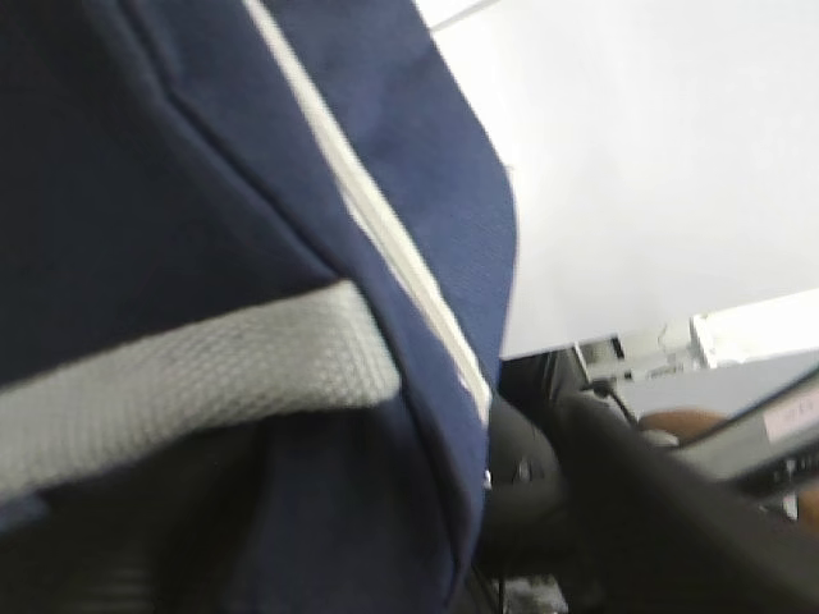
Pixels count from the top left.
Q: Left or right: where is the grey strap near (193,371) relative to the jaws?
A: Left.
